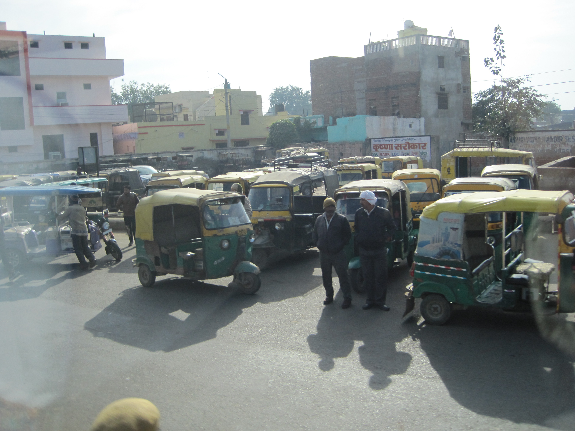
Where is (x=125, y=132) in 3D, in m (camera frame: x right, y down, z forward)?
(-15.39, -7.86, 46.59)

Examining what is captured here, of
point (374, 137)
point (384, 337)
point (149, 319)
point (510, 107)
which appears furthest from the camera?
point (374, 137)

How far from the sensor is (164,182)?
1503 cm

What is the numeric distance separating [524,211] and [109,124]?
131 feet

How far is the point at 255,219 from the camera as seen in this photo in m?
11.3

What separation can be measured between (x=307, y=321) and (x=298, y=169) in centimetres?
635

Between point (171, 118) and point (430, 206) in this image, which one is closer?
point (430, 206)

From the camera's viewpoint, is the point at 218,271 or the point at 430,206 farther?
the point at 218,271

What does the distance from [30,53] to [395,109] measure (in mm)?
30864

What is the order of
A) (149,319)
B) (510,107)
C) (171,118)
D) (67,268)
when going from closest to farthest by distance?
(149,319) < (67,268) < (510,107) < (171,118)

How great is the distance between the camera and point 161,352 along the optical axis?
6402 millimetres

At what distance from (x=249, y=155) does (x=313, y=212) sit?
30079 millimetres

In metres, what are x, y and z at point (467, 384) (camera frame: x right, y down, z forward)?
(1.87, 1.76, 5.12)

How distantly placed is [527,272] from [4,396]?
6.55 metres

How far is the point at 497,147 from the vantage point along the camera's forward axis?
18812mm

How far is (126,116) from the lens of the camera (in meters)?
39.7

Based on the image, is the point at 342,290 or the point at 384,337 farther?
the point at 342,290

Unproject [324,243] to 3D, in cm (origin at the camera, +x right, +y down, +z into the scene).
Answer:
(60, 44, 790)

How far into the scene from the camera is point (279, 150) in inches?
1211

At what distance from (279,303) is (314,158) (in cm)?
1524

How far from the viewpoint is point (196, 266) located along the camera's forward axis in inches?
352

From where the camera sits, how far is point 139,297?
912 centimetres

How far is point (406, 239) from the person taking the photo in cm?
985
